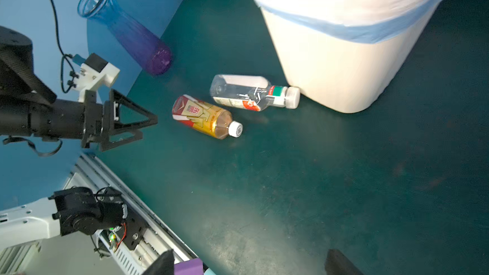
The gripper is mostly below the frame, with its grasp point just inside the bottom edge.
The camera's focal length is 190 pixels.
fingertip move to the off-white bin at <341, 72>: 14.1 cm to the right, 6.1 cm up, 23.0 cm forward.
